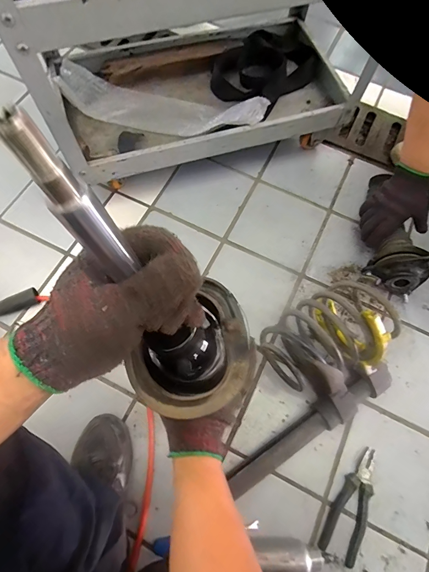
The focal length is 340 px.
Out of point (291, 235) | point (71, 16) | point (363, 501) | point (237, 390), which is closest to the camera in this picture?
point (237, 390)

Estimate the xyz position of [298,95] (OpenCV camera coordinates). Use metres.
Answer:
(0.234, -0.526, 0.928)

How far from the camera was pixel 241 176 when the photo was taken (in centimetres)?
94.7

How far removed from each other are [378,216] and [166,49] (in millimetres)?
725

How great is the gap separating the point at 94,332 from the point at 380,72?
1405mm

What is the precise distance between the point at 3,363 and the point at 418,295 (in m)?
0.910

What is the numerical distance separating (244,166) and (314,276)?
1.237ft

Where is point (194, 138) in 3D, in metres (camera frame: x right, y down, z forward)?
(-0.046, -0.338, 0.769)

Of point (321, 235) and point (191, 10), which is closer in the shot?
point (191, 10)

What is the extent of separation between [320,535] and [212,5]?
980 mm

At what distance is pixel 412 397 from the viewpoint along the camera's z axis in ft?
2.429

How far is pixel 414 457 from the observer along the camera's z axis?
2.267ft

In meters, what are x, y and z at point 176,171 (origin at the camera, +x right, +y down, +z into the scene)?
(-0.105, -0.313, 0.920)

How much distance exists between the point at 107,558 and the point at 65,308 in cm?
47.6

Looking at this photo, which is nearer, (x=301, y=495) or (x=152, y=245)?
(x=152, y=245)

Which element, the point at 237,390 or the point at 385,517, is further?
the point at 385,517

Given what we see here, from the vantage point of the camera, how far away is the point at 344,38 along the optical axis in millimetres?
1267

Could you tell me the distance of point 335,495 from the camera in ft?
2.126

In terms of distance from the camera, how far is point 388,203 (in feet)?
2.433

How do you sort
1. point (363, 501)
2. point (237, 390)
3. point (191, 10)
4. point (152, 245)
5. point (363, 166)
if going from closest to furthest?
point (152, 245)
point (237, 390)
point (191, 10)
point (363, 501)
point (363, 166)

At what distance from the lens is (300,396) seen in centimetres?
71.8

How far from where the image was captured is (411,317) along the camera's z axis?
2.721ft

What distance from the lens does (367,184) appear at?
95.0 cm
